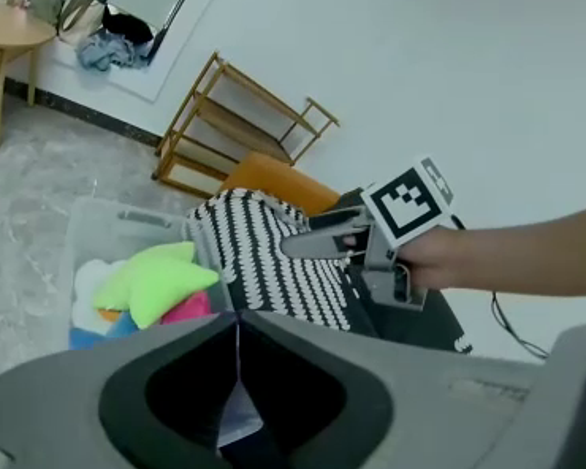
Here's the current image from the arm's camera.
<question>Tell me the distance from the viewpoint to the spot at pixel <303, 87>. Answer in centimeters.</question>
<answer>135.6 cm</answer>
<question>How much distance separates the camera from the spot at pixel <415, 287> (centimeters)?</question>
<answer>29.1 cm</answer>
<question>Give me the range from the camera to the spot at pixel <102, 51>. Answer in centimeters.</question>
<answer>68.3 cm</answer>
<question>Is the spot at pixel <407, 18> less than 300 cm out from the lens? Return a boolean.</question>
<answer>True</answer>
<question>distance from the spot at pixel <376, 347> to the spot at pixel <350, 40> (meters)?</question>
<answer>1.699 m</answer>
